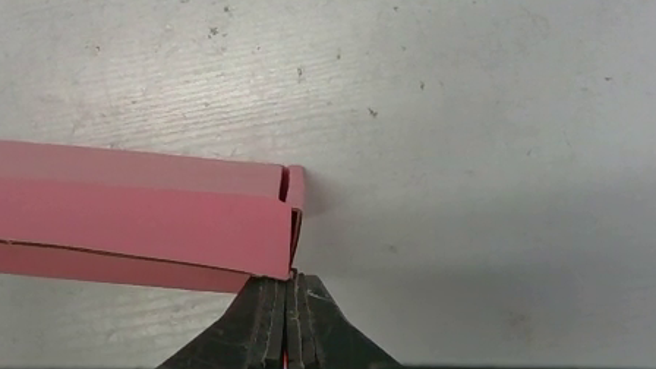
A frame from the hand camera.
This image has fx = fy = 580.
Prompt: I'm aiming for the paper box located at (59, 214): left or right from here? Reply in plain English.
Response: Going by the photo, left.

